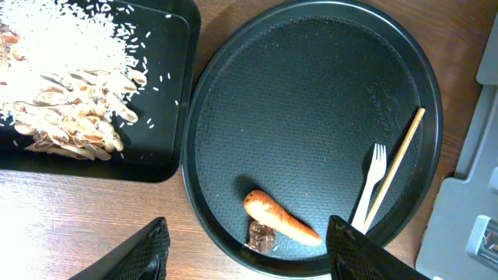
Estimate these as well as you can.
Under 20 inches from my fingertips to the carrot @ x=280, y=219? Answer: Yes.
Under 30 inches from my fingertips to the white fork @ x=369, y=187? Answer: Yes.
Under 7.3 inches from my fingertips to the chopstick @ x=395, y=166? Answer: No.
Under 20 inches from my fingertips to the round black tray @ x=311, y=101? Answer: Yes.
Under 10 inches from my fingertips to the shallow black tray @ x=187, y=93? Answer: Yes.
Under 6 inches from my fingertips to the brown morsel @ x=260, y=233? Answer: No.
